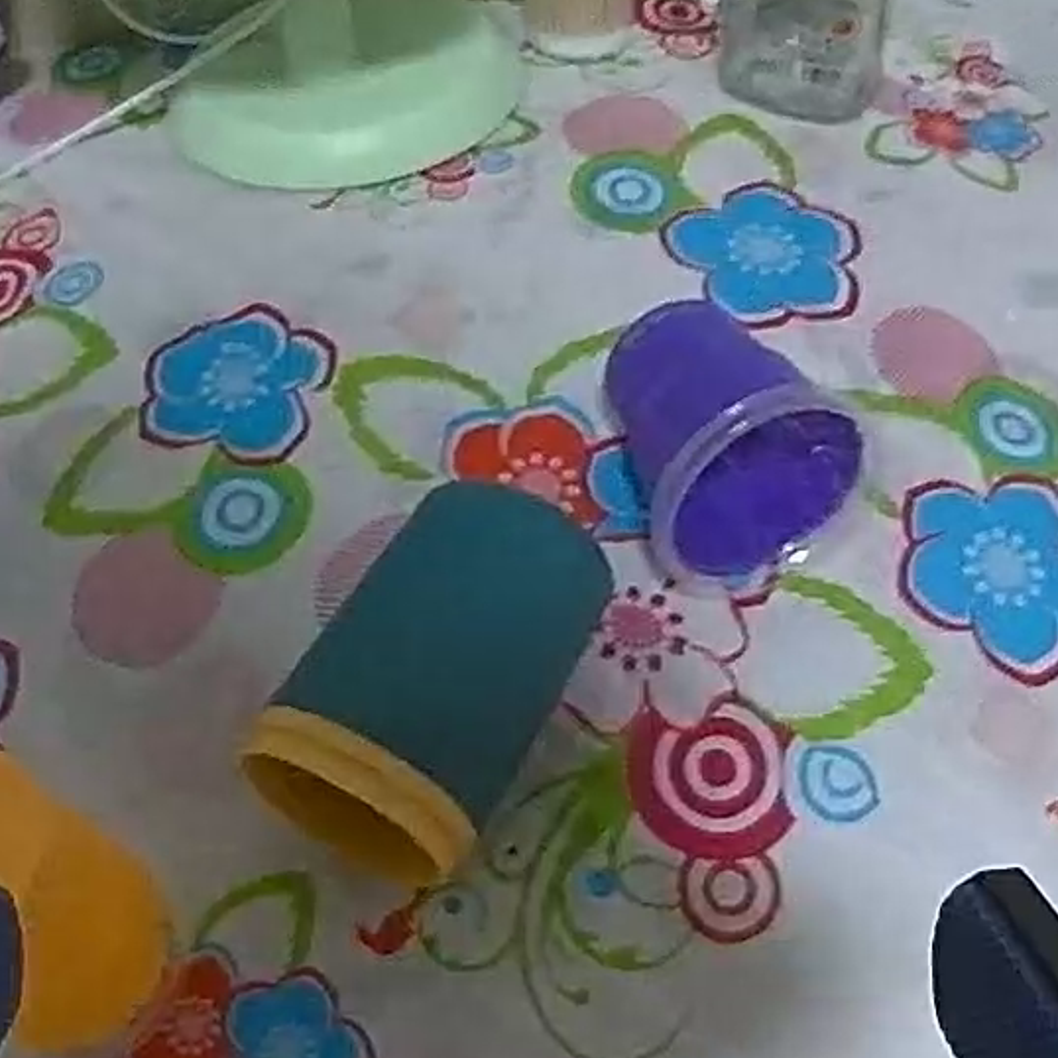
1. Which side should I shove the purple cup from, left or right, so it slides out of the frame across the more distant side edge?
(A) left (B) right
B
2. With x growing to the right, is centre_x minus the purple cup's x less than zero?
(A) yes (B) no
A
